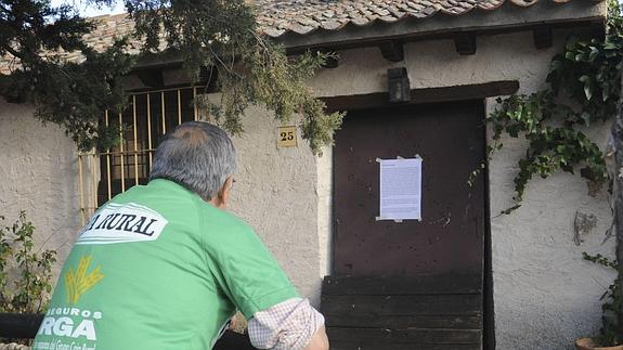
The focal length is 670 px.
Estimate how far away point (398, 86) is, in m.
5.289
